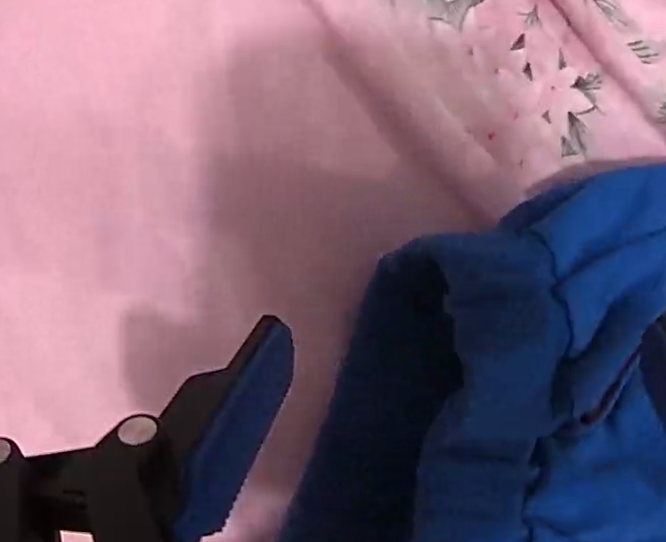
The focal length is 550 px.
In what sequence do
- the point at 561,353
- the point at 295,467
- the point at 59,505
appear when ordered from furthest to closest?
the point at 295,467
the point at 561,353
the point at 59,505

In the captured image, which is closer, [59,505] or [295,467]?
[59,505]

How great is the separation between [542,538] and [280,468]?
7.3 cm

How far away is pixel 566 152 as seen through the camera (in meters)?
0.167

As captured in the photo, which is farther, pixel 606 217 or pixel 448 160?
pixel 448 160

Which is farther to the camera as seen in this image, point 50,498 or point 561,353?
point 561,353

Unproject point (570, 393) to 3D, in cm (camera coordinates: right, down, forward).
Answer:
(5.9, 3.3, 12.9)

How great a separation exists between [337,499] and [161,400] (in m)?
0.055

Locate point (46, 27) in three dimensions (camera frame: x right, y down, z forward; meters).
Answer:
(-0.106, -0.077, 0.161)

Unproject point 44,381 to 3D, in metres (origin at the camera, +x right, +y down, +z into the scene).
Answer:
(-0.089, 0.036, 0.149)

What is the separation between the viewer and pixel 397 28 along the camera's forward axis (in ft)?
0.552

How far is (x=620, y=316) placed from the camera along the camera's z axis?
0.134 metres

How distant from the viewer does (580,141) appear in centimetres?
16.8

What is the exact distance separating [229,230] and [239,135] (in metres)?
0.029

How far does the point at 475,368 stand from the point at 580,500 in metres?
0.052

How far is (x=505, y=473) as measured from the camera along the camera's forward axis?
127 millimetres

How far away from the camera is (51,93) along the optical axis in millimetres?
159

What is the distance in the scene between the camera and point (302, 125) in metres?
0.163

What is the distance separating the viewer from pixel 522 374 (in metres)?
0.128

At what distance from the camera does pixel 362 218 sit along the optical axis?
0.528 ft

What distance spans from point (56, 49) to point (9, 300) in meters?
0.083

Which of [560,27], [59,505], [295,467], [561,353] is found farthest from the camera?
[560,27]
